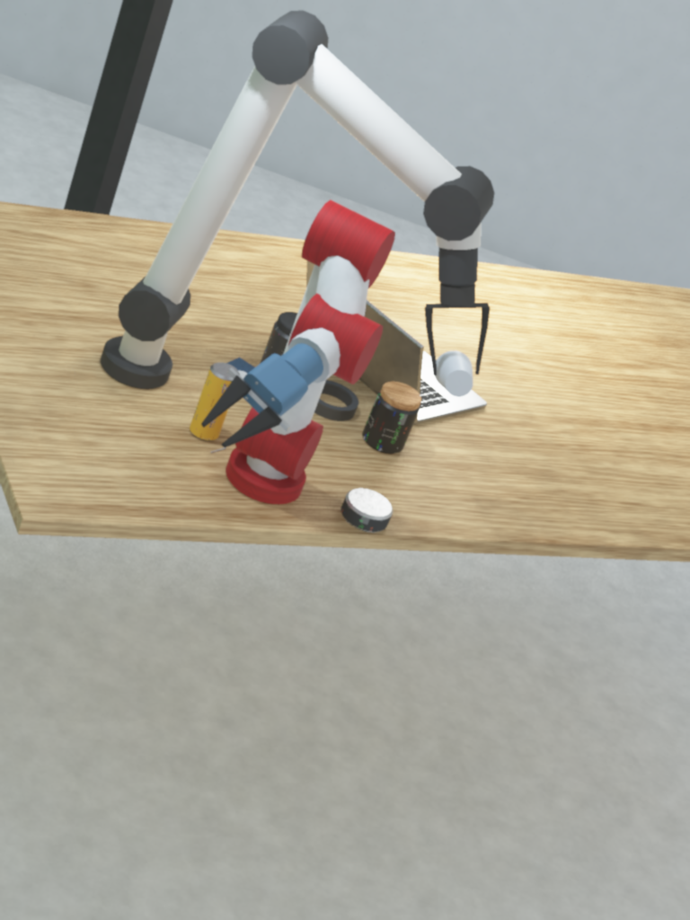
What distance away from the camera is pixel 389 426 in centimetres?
336.8

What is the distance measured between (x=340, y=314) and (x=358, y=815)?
1.389m

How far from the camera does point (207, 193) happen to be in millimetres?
3122

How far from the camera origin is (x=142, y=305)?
323.2cm

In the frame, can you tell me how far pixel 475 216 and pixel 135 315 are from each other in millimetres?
628

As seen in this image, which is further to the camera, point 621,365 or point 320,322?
point 621,365

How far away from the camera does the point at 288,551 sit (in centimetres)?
457.4

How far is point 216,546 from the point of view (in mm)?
4490

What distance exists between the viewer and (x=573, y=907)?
385.7 cm

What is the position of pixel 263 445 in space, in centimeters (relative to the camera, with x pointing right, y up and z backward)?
(-13.4, 2.4, -310.3)

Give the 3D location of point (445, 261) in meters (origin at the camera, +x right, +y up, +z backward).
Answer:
(0.165, 0.326, -3.094)

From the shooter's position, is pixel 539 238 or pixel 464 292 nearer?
pixel 464 292

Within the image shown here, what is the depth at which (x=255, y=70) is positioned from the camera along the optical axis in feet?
9.906

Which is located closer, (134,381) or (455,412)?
(134,381)

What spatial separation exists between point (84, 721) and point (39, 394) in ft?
2.987

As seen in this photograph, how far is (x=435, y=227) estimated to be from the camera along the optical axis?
306.1 cm

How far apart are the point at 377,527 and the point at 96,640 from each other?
110.2cm

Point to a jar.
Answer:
[392, 418]
